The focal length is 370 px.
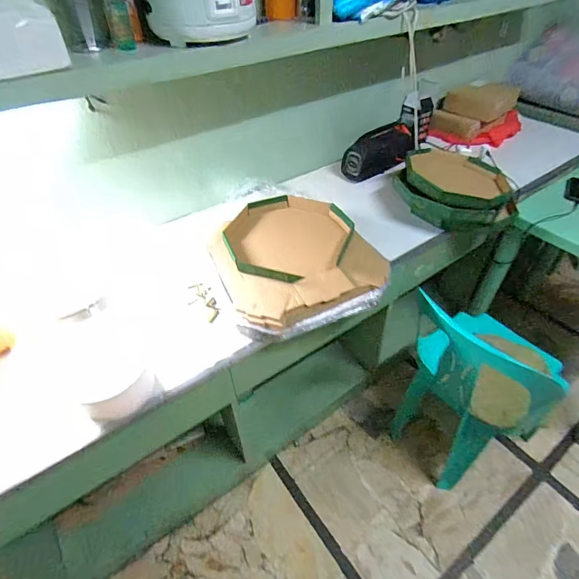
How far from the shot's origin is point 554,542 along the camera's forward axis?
1.149 metres

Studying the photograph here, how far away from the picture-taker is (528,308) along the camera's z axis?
1749 millimetres

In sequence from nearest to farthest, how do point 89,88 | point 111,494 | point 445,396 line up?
point 89,88, point 445,396, point 111,494

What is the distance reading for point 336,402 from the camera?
1.475 metres

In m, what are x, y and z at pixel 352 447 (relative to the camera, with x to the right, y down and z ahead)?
(0.231, 0.586, 1.384)

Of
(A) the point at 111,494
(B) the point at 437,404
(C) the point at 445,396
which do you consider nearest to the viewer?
(C) the point at 445,396

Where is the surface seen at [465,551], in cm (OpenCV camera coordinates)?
(53.1, 79.3, 113.2)

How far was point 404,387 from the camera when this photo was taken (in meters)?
1.461

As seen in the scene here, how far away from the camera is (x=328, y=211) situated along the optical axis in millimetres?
1053

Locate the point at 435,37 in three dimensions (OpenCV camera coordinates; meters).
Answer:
(0.552, -0.954, 1.415)

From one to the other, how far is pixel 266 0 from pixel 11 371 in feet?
3.603

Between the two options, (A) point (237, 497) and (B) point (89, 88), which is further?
(A) point (237, 497)

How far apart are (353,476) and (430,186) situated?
0.997 meters

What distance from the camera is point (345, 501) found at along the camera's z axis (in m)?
1.239

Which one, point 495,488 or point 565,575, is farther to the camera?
point 495,488

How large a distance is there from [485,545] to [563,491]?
1.130ft

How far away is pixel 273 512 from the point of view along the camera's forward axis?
48.84 inches

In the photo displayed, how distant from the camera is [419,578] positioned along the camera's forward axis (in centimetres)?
109.2

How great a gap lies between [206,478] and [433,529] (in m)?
0.759

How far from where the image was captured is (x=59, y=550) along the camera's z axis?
111.1 cm

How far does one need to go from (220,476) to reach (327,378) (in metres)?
0.524

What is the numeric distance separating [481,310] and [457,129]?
0.780 meters

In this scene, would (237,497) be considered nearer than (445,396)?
No
